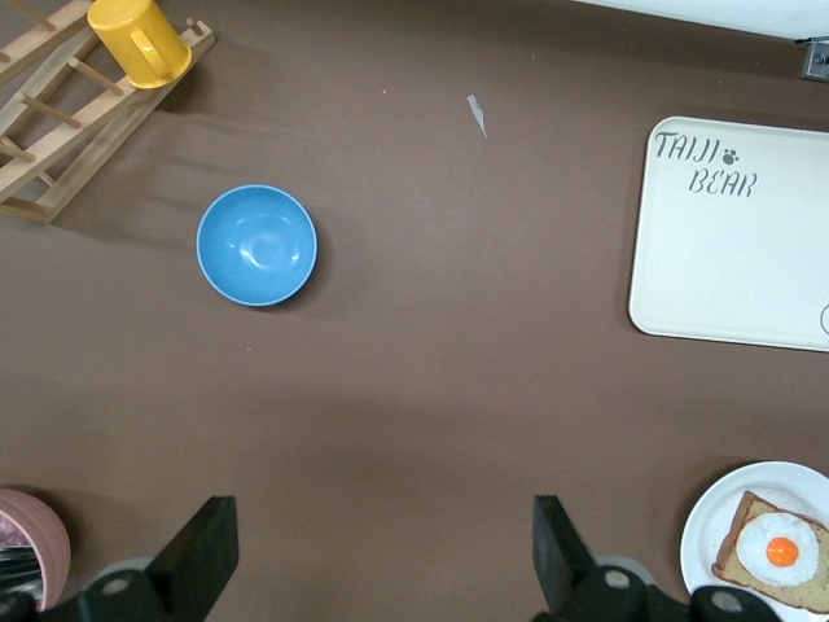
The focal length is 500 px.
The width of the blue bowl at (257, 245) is 135 millimeters.
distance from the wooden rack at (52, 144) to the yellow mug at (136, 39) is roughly 147 millimeters
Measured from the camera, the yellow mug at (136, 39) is 488 millimeters away.
